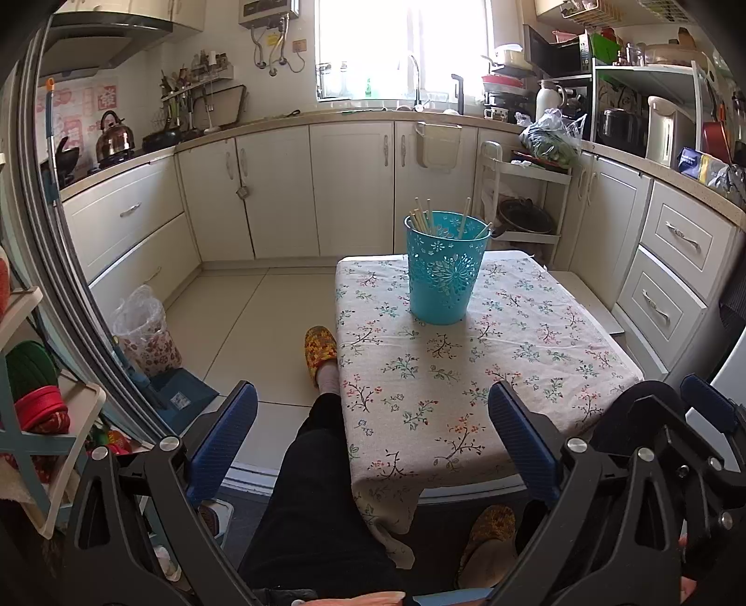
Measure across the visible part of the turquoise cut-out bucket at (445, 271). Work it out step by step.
Actual span ≈ 19.5 cm
Edges: (446, 211), (453, 323)
Apparent span = sqrt((453 - 446)^2 + (323 - 211)^2) = 112 px
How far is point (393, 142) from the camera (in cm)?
110.2
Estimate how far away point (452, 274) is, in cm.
40.8
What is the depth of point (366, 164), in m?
1.168
